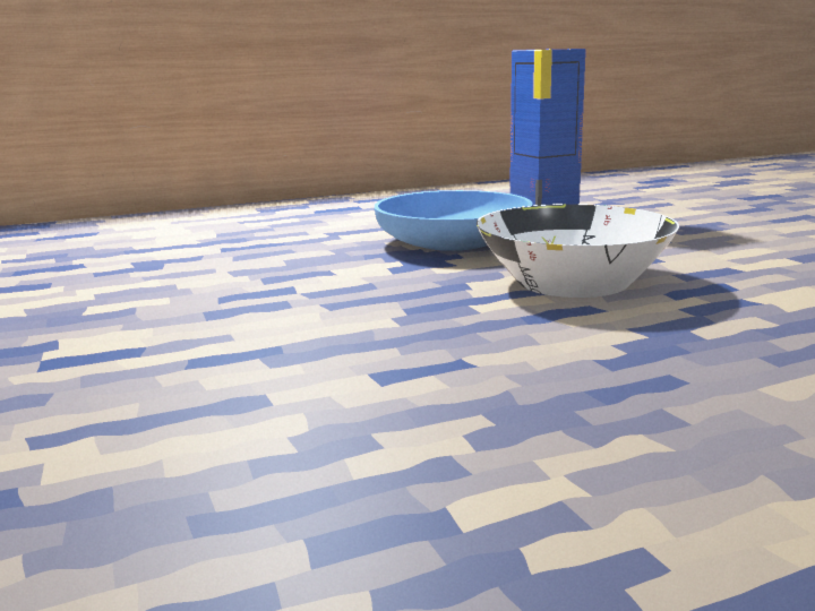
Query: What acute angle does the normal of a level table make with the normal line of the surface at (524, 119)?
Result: 90 degrees.
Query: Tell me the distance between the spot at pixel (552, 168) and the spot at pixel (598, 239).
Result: 15cm.
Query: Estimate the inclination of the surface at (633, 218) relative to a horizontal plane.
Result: 62 degrees.
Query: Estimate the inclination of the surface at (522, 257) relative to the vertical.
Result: 33 degrees.
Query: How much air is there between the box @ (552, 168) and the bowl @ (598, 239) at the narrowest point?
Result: 11cm.
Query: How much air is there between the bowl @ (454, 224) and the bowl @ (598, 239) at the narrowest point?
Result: 2cm.
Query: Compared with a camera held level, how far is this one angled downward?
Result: 18 degrees.
